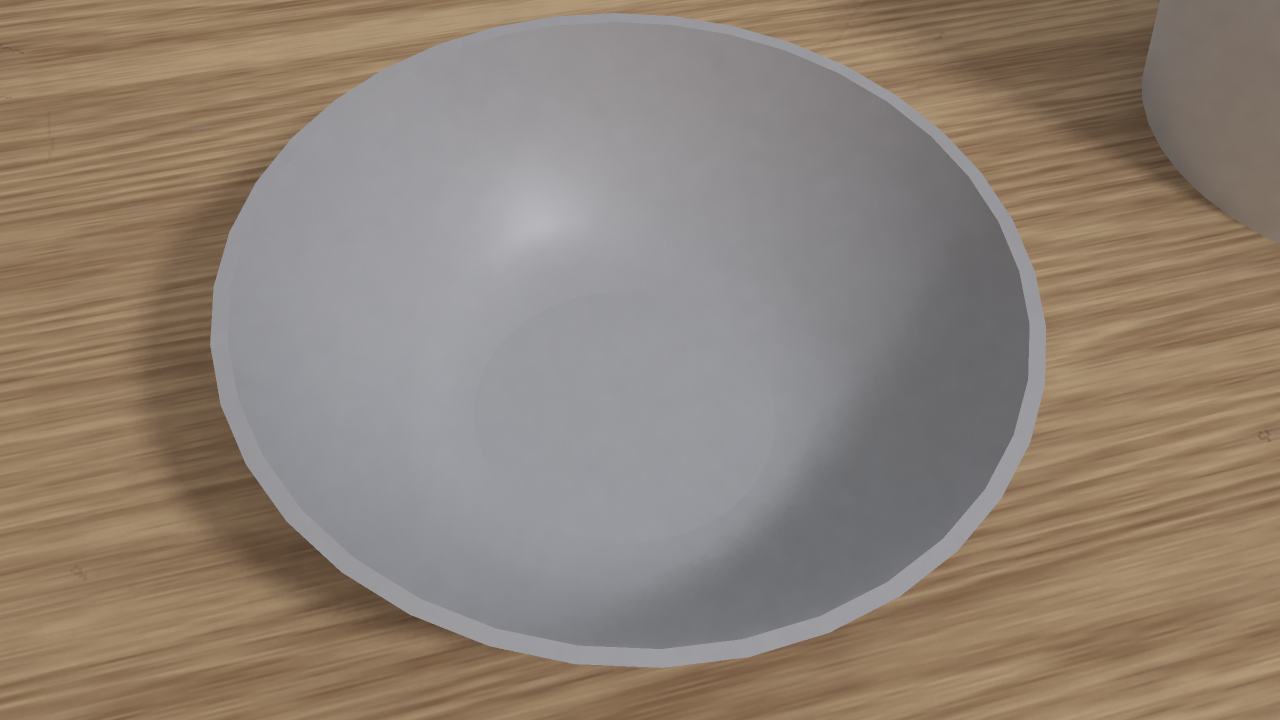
Depth check: which is nearer the camera, the surface at x=529, y=147 or the surface at x=1015, y=385? the surface at x=1015, y=385
Depth check: which is nearer the camera, the bowl at pixel x=628, y=340 or the surface at x=946, y=47? the bowl at pixel x=628, y=340
From where this photo was taken, how far away is the surface at x=530, y=22? Measure in metres. 0.281 m
Work out how far the surface at x=364, y=323 is from the camera's viewpoint. Measure in metres. 0.267 m
Judge whether the surface at x=794, y=275 lies more than 0.1 m away from the camera. yes
What's the distance between the surface at x=529, y=147 and the bowl at pixel x=628, y=340? Measure in metres. 0.049 m
